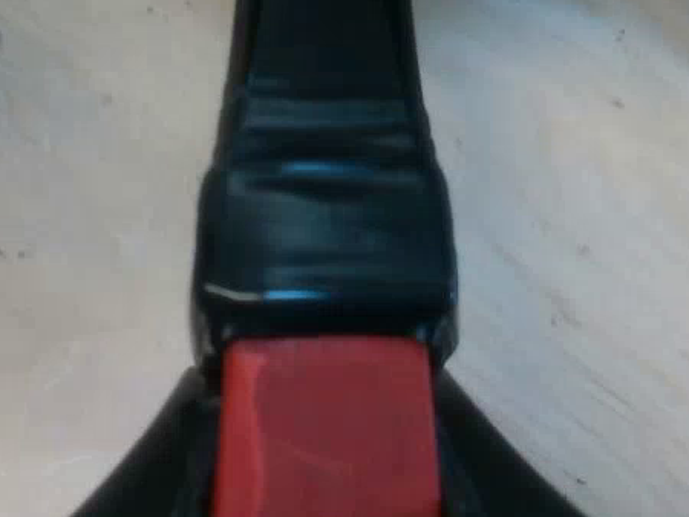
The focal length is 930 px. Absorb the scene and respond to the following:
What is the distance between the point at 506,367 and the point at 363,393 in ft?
0.417

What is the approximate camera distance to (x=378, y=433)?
0.279ft

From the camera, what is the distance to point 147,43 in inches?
9.15

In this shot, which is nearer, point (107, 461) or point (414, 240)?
point (414, 240)

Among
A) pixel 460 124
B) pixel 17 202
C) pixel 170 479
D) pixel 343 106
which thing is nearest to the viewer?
pixel 170 479

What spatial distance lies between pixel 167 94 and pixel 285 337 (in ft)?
0.492

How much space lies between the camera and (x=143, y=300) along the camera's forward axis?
0.677 feet

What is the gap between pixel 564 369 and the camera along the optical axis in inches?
8.27

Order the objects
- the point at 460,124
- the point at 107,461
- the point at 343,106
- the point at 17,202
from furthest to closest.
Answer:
the point at 460,124 > the point at 17,202 > the point at 107,461 > the point at 343,106

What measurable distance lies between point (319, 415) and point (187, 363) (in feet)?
0.395

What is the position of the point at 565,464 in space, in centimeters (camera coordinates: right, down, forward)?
(4.7, 4.3, 20.2)

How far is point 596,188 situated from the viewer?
229mm

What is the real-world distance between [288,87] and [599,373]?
0.431ft

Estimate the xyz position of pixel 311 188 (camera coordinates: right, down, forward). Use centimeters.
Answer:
(-0.3, -0.7, 9.8)

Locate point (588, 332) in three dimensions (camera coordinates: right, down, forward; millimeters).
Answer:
(55, 17, 214)

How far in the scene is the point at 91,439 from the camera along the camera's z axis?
0.635ft

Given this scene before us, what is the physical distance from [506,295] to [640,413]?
0.124 feet

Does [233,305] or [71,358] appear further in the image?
[71,358]

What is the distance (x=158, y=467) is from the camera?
8.2 centimetres

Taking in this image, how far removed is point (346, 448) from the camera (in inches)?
3.31

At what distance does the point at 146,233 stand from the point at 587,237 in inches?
4.06

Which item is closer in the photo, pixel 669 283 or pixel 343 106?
pixel 343 106

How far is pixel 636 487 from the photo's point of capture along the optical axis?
0.201 m
